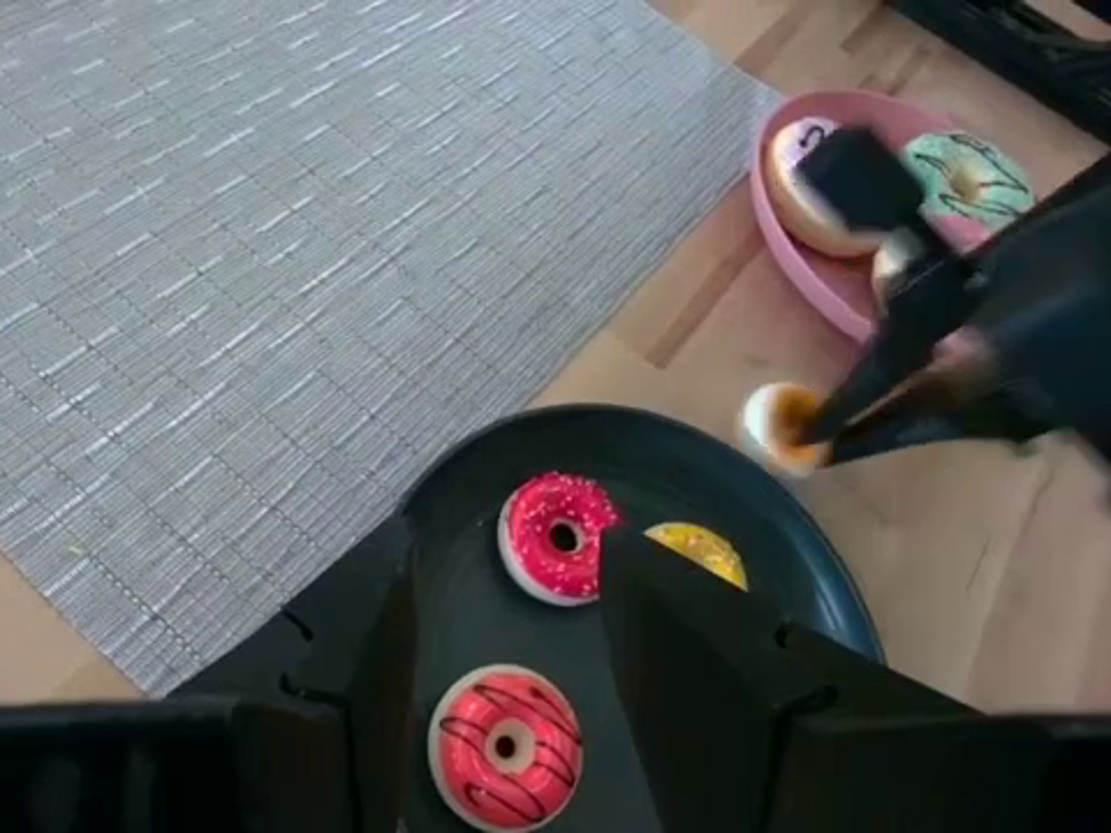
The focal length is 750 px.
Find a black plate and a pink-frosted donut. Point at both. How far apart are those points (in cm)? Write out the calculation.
Black plate: at (672, 475), depth ~ 32.8 cm
Pink-frosted donut: at (503, 725), depth ~ 25.5 cm
Difference across the image ~ 11.3 cm
Depth difference = 32.8 - 25.5 = 7.3 cm
Distance = sqrt(difference across the image**2 + depth difference**2) = sqrt(11.3**2 + 7.3**2) = 13.5 cm
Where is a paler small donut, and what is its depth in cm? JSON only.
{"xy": [977, 186], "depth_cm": 43.8}
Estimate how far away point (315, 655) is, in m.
0.066
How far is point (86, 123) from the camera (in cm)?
35.5
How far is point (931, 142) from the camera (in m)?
0.453
